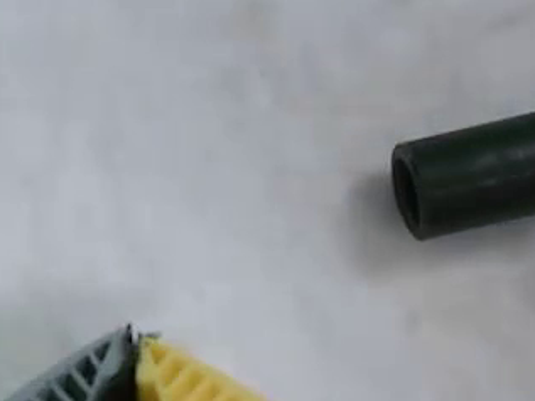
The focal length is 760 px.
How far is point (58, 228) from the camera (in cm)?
14.9
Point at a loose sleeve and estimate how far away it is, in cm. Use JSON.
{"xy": [505, 169], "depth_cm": 13.1}
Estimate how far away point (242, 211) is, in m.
0.147
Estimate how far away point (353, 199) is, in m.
0.146
